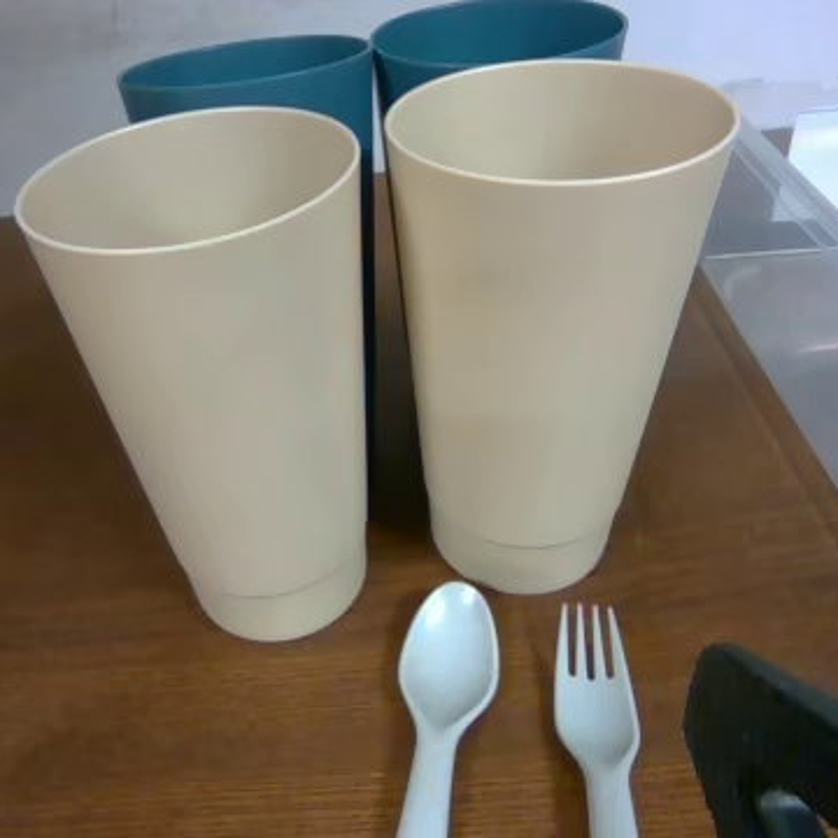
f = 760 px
Q1. Which side of the gripper jaws is the white plastic fork near (594, 699) on in the image, right or left?
A1. Right.

Q2. Can you tell me which way the gripper should slide sideways to avoid the white plastic spoon near (450, 655)?
A2. Left.

Q3. I need the gripper to get away from the white plastic fork near (594, 699). In the image, should it go down or up?
A3. Up.

